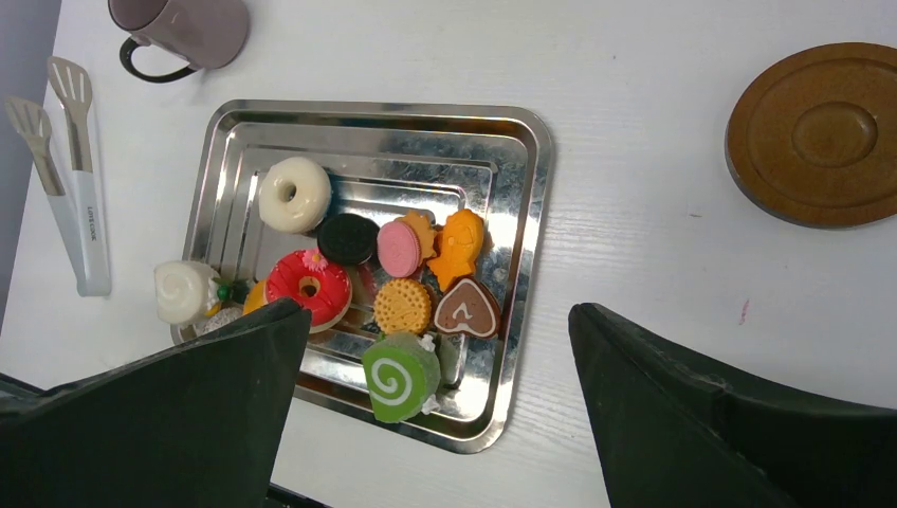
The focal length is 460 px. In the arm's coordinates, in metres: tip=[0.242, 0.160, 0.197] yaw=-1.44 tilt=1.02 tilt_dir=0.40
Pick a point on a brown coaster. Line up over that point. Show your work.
Brown coaster: pixel (811, 137)
Where the gripper would land: (544, 300)
Offset right in the picture: about 0.162 m
Offset up in the picture: about 0.100 m
Picture right, in the arm's axes = (cos(yaw), sin(yaw)) = (cos(-1.44), sin(-1.44)) = (0.130, -0.991)
Picture up, in the arm's axes = (-sin(yaw), cos(yaw)) = (0.991, 0.130)
Move = offset right * picture right + offset up * picture up = 0.162 * (0.130, -0.991) + 0.100 * (0.991, 0.130) = (0.120, -0.148) m
Target = tip + move = (0.242, 0.160) + (0.120, -0.148) = (0.362, 0.012) m
Length of the move = sqrt(0.120^2 + (-0.148)^2) = 0.191 m
Lined up before the move (within 0.02 m)? 0.191 >= 0.02, so no
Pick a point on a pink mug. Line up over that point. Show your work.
Pink mug: pixel (195, 26)
Where the gripper would land: (544, 300)
Offset right in the picture: about -0.307 m
Offset up in the picture: about 0.246 m
Picture right, in the arm's axes = (cos(yaw), sin(yaw)) = (cos(-1.44), sin(-1.44)) = (0.130, -0.991)
Picture up, in the arm's axes = (-sin(yaw), cos(yaw)) = (0.991, 0.130)
Move = offset right * picture right + offset up * picture up = -0.307 * (0.130, -0.991) + 0.246 * (0.991, 0.130) = (0.204, 0.336) m
Target = tip + move = (0.242, 0.160) + (0.204, 0.336) = (0.446, 0.496) m
Length of the move = sqrt(0.204^2 + 0.336^2) = 0.393 m
Lined up before the move (within 0.02 m)? 0.393 >= 0.02, so no
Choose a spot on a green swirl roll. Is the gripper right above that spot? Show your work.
Green swirl roll: pixel (403, 375)
Where the gripper would land: (544, 300)
Offset right in the picture: about -0.092 m
Offset up in the picture: about -0.053 m
Picture right, in the arm's axes = (cos(yaw), sin(yaw)) = (cos(-1.44), sin(-1.44)) = (0.130, -0.991)
Picture up, in the arm's axes = (-sin(yaw), cos(yaw)) = (0.991, 0.130)
Move = offset right * picture right + offset up * picture up = -0.092 * (0.130, -0.991) + (-0.053) * (0.991, 0.130) = (-0.064, 0.084) m
Target = tip + move = (0.242, 0.160) + (-0.064, 0.084) = (0.178, 0.244) m
Length of the move = sqrt((-0.064)^2 + 0.084^2) = 0.106 m
Lined up (within 0.02 m)? 0.106 >= 0.02, so no
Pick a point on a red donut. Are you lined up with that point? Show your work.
Red donut: pixel (307, 279)
Where the gripper would land: (544, 300)
Offset right in the picture: about -0.184 m
Offset up in the picture: about 0.014 m
Picture right, in the arm's axes = (cos(yaw), sin(yaw)) = (cos(-1.44), sin(-1.44)) = (0.130, -0.991)
Picture up, in the arm's axes = (-sin(yaw), cos(yaw)) = (0.991, 0.130)
Move = offset right * picture right + offset up * picture up = -0.184 * (0.130, -0.991) + 0.014 * (0.991, 0.130) = (-0.010, 0.184) m
Target = tip + move = (0.242, 0.160) + (-0.010, 0.184) = (0.232, 0.344) m
Length of the move = sqrt((-0.010)^2 + 0.184^2) = 0.184 m
Lined up (within 0.02 m)? 0.184 >= 0.02, so no
